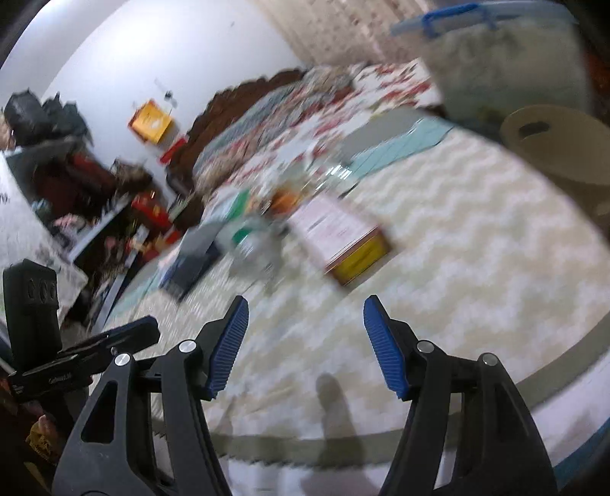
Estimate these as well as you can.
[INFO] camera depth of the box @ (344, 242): 0.183 meters
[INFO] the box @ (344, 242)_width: 0.056 meters
